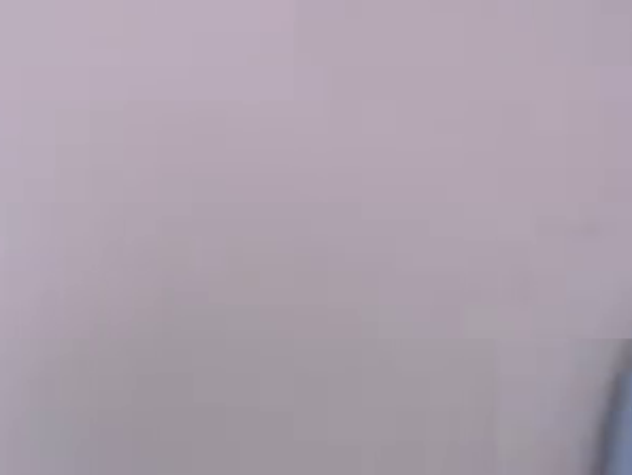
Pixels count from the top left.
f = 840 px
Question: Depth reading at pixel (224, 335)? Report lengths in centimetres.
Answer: 28.4 centimeters

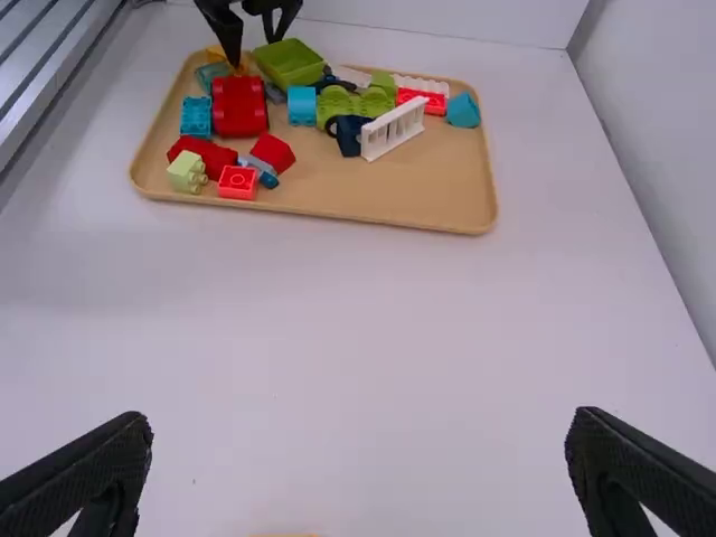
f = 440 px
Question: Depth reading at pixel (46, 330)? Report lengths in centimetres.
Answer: 34.4 centimeters

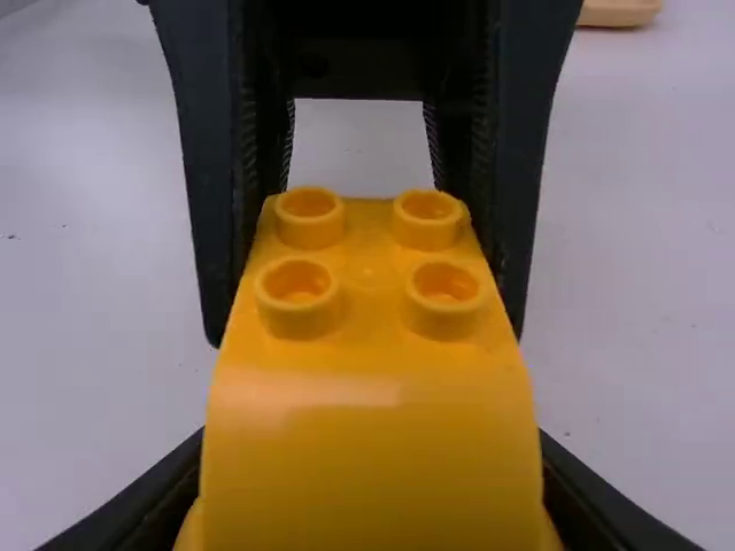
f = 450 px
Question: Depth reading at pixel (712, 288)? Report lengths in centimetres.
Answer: 14.4 centimeters

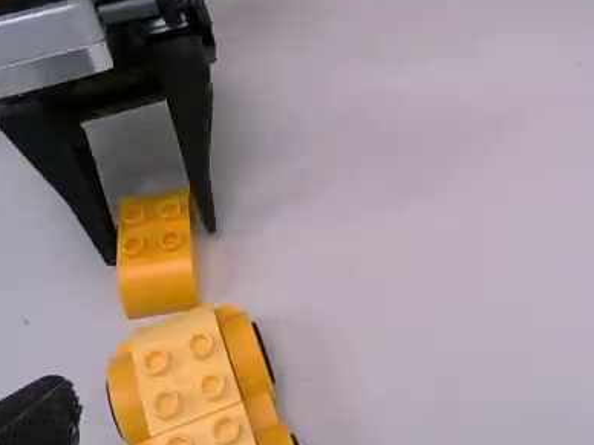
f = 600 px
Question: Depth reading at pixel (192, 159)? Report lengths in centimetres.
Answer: 26.8 centimeters

